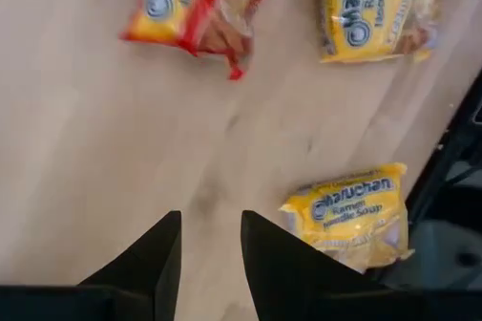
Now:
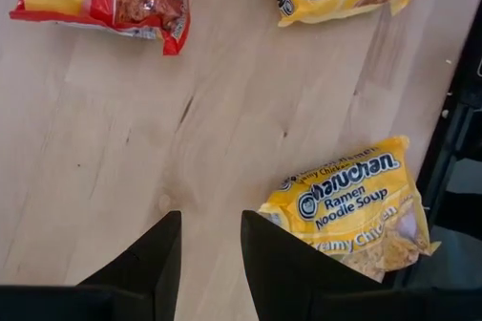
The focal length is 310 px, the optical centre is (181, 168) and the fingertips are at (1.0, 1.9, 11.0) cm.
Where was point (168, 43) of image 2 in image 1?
[233, 71]
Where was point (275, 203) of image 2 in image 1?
[293, 205]
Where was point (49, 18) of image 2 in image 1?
[145, 42]
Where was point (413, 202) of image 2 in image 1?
[400, 217]
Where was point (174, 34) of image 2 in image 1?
[239, 65]
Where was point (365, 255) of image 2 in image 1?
[356, 253]
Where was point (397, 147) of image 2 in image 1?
[396, 173]
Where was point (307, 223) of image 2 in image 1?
[316, 224]
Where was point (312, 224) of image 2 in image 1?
[320, 224]
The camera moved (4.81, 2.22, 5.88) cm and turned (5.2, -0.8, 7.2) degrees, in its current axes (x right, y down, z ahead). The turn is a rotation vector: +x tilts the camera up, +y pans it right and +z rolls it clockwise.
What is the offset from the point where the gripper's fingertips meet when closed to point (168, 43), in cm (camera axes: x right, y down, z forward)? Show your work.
Same point in image 1: (233, 71)
Lens distortion: small
Without the rotation = (233, 71) rotated by (-5.2, 0.8, -7.2) degrees = (226, 95)
Parallax in x = 226 - 168 = 58 px
Pixels from centre = 226 - 181 = 45 px
Depth = (focal length * move right - pixels from centre * move ahead) / parallax = (310 * 4.81 - 45 * 5.88) / 58 = (1491.1 - 264.6) / 58 = 1226.5 / 58 = 21.1 cm
Right of the camera = (x - centre x) * depth / focal length = (168 - 181) * 21.1 / 310 = -0.9 cm
Down from the camera = (y - centre y) * depth / focal length = (43 - 168) * 21.1 / 310 = -8.5 cm
Offset = (right, down, depth) - fingertips = (-0.9, -8.5, 21.1) - (1.0, 1.9, 11.0) = (-1.9, -10.4, 10.1) cm
Is that point where the fingertips would close? no
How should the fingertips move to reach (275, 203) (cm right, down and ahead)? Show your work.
Same point in image 1: (293, 205)
Lens distortion: small
Without the rotation = (293, 205) rotated by (-5.2, 0.8, -7.2) degrees = (305, 219)
Parallax in x = 305 - 275 = 30 px
Pixels from centre = 305 - 181 = 124 px
Depth = (focal length * move right - pixels from centre * move ahead) / parallax = (310 * 4.81 - 124 * 5.88) / 30 = (1491.1 - 729.12) / 30 = 761.98 / 30 = 25.4 cm
Right of the camera = (x - centre x) * depth / focal length = (275 - 181) * 25.4 / 310 = 7.7 cm
Down from the camera = (y - centre y) * depth / focal length = (203 - 168) * 25.4 / 310 = 2.9 cm
Offset = (right, down, depth) - fingertips = (7.7, 2.9, 25.4) - (1.0, 1.9, 11.0) = (6.7, 1.0, 14.4) cm
Is that point where the fingertips would close? no
